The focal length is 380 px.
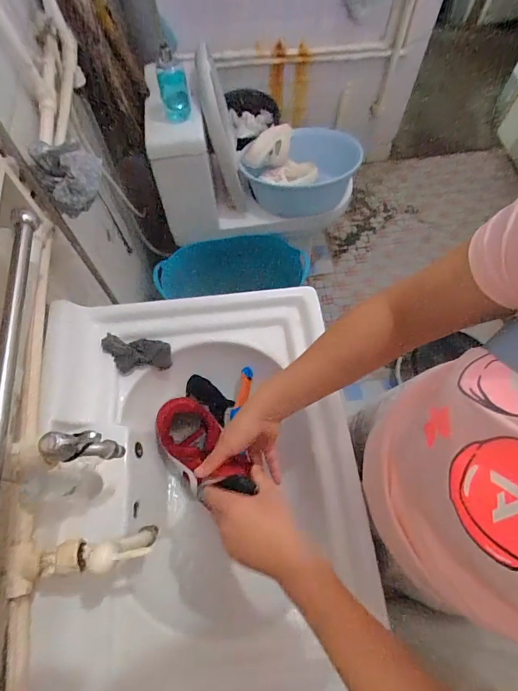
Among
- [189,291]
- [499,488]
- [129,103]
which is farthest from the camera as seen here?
[189,291]

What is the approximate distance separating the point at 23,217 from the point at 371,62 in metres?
1.663

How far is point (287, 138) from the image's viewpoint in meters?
1.285

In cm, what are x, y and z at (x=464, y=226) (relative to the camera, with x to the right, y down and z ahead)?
(97.3, -56.6, 177.9)

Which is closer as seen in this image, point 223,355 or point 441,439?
point 441,439

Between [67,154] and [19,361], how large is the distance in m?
0.296

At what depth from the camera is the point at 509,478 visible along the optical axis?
24.2cm

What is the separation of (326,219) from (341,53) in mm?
696

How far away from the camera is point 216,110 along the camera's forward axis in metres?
1.152

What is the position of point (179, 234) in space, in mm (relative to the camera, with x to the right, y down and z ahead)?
(-273, -380, 1282)

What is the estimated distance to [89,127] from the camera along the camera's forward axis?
3.112 ft

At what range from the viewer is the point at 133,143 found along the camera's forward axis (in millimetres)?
1019

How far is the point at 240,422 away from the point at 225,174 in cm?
92.2

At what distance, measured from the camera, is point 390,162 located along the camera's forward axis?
1.986 m

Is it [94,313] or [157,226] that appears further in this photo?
[157,226]

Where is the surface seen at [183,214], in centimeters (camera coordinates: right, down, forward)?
(-24.7, -42.8, 122.9)

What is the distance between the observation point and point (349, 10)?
1.341 metres

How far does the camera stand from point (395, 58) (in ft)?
5.254

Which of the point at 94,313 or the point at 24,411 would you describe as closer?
the point at 24,411

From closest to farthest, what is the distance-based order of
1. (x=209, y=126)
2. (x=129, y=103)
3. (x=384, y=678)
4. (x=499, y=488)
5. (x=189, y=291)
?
1. (x=499, y=488)
2. (x=384, y=678)
3. (x=129, y=103)
4. (x=209, y=126)
5. (x=189, y=291)

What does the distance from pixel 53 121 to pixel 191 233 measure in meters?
0.583

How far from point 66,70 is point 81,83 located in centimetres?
3.9

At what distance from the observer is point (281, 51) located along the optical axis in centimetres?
148.3
